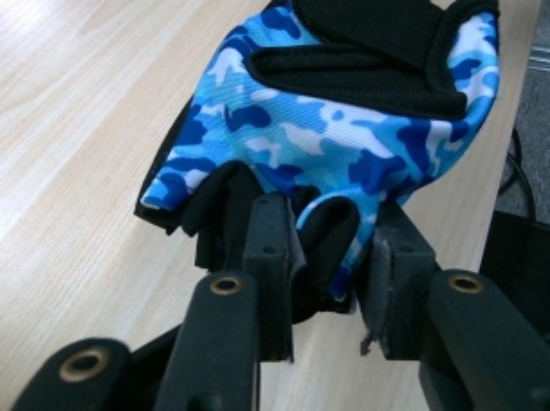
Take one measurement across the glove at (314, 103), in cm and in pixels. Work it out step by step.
Actual span ≈ 5.9 cm
Endpoints: (218, 50), (440, 174)
Span in the image = sqrt((440 - 218)^2 + (174 - 50)^2) = 254 px
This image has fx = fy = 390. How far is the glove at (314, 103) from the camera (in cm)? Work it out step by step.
Distance from the camera = focal length * actual span / span in the image = 390 * 5.9 / 254 = 9.1 cm
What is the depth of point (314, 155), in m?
0.09
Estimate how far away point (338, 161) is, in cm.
8.6
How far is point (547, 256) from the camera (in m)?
0.30
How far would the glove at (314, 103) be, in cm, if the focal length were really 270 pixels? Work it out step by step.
Distance from the camera = focal length * actual span / span in the image = 270 * 5.9 / 254 = 6.3 cm
